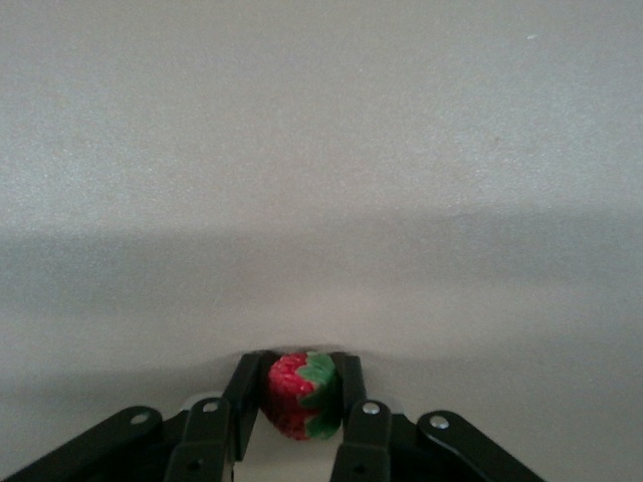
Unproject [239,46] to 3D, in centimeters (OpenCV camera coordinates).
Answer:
(-3.2, -7.4, 14.4)

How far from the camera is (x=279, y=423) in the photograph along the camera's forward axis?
0.136 meters

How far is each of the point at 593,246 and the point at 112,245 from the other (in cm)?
19.1

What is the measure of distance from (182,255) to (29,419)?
91 millimetres

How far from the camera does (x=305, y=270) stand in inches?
6.04

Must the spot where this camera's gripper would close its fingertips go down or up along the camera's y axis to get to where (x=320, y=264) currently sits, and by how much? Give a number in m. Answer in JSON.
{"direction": "up", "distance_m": 0.055}

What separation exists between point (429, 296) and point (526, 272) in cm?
4.1

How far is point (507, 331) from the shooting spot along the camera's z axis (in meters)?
0.159

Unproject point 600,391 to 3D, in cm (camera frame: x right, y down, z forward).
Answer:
(11.6, 6.2, 16.3)

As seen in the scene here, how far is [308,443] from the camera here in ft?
0.526

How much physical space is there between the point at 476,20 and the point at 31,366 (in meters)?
0.219

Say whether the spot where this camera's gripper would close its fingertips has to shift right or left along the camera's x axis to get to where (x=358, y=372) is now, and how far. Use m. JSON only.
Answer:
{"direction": "right", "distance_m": 0.023}

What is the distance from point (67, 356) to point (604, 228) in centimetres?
22.1

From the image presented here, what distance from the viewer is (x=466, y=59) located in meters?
0.148

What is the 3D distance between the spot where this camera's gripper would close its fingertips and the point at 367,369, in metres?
0.031

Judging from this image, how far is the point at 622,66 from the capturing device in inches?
5.92

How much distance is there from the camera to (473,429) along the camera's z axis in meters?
0.107

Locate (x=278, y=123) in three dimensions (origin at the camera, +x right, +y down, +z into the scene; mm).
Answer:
(-17, -46, 148)

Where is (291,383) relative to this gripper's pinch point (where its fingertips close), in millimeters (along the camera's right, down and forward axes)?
(-1, -15, -32)

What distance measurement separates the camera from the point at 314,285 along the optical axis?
154mm

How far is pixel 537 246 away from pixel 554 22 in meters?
0.086

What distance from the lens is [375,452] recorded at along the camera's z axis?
3.56 inches
